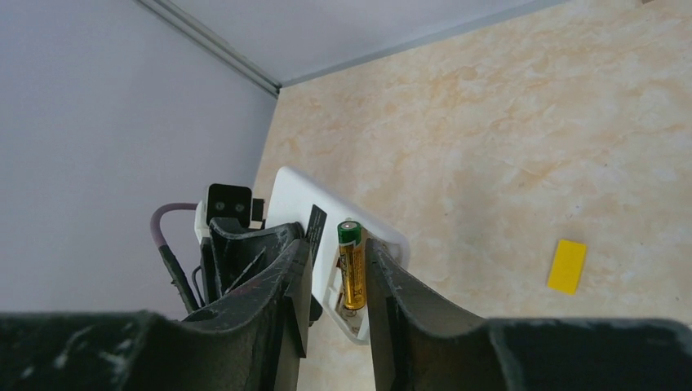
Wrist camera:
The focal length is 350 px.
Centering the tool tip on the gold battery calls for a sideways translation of seven millimetres right.
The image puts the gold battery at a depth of one hundred fifty-four millimetres.
